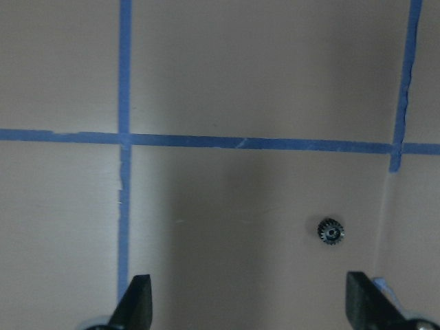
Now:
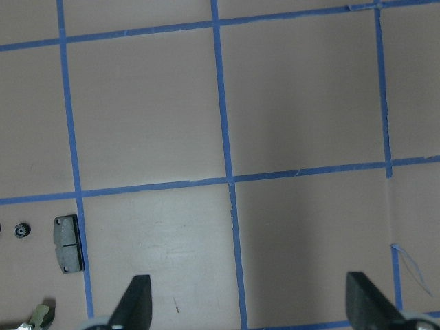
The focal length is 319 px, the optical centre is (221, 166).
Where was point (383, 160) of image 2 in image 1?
[390, 142]
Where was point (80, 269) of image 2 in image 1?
out of view
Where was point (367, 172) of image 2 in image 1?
[359, 158]
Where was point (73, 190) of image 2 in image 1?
out of view
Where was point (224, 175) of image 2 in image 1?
[115, 131]
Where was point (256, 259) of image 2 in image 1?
[156, 275]
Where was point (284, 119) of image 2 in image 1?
[232, 43]
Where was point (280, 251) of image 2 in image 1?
[195, 267]
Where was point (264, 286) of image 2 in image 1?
[163, 317]
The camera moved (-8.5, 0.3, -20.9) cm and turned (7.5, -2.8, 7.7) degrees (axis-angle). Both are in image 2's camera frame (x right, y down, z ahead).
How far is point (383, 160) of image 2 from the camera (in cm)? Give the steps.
Same point in image 1: (390, 142)
Lens distortion: small
Without the rotation = (390, 142) rotated by (-7.5, 2.8, -7.7) degrees = (407, 160)
Shift in x = 407 - 383 = 24 px
Pixels from centre = 407 - 221 = 186 px
Depth = (focal length · move right - pixels from centre · move ahead) / shift = (319 · (-8.5) - 186 · (-20.9)) / 24 = (-2711.5 - (-3887.4)) / 24 = 1175.9 / 24 = 49.0 cm
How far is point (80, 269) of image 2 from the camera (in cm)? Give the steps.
Same point in image 1: out of view, so can't triangulate
Depth ≈ 49.7 cm
